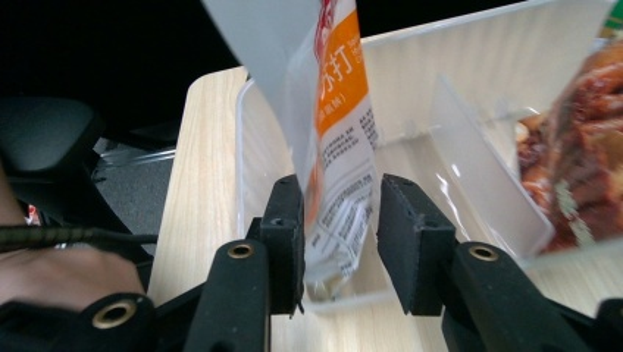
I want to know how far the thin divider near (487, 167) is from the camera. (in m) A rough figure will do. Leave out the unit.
0.20

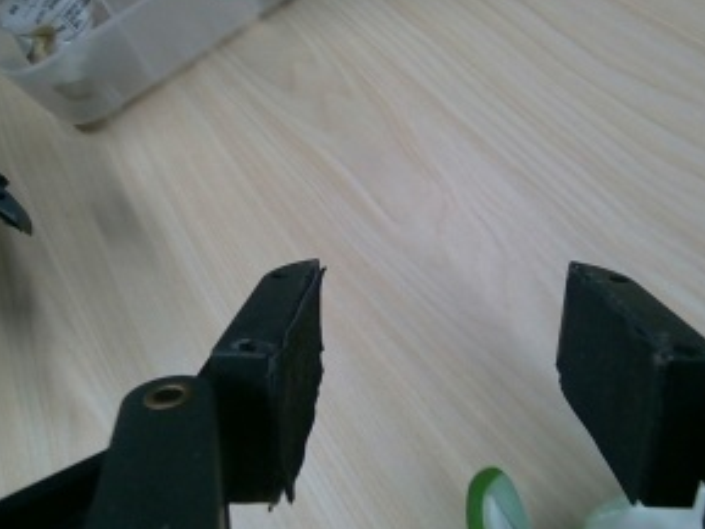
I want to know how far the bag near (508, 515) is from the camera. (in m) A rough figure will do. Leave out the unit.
0.14

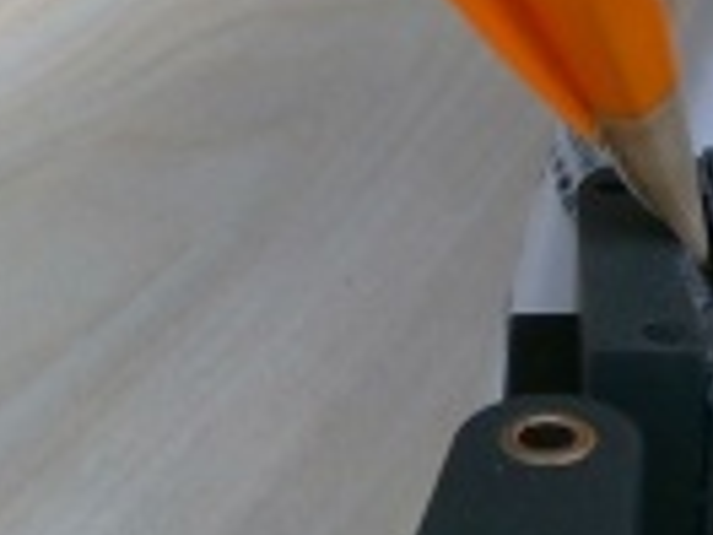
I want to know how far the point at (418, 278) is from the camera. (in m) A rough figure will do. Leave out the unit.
0.18

